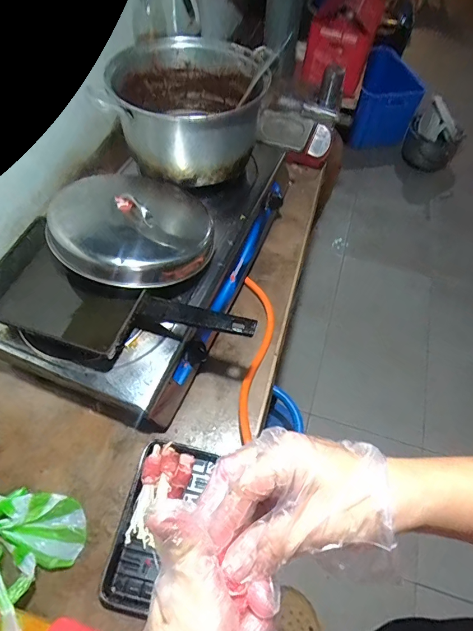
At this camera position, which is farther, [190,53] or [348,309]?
[348,309]

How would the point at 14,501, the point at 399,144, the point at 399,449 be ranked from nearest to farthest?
the point at 14,501 → the point at 399,449 → the point at 399,144

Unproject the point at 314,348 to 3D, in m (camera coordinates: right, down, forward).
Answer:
(0.307, 0.130, 1.515)

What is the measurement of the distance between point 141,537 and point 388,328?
53.96 inches

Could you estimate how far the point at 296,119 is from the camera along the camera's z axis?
42.07 inches

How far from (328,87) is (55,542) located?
4.111ft

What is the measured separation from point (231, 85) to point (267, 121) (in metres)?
0.213

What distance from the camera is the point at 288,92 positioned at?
124.6cm

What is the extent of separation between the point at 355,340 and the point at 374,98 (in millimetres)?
1056

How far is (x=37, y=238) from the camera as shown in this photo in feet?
2.114

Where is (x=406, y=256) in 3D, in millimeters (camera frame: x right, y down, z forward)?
(782, -270, 1767)

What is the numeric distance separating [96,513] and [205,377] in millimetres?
274

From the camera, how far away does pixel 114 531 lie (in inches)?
22.84

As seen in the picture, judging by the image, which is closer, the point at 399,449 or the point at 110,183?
the point at 110,183

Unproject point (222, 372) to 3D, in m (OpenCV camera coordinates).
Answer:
(-0.027, 0.108, 0.721)

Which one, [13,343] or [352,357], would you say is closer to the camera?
[13,343]

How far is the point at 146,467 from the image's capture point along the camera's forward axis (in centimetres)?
60.6

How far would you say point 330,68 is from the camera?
107.0cm

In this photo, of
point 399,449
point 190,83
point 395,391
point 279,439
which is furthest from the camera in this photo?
point 395,391

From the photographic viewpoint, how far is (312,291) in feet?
5.342

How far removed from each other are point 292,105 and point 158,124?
0.590 m

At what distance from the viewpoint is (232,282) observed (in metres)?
0.752

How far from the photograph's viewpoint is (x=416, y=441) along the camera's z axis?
133.7 centimetres
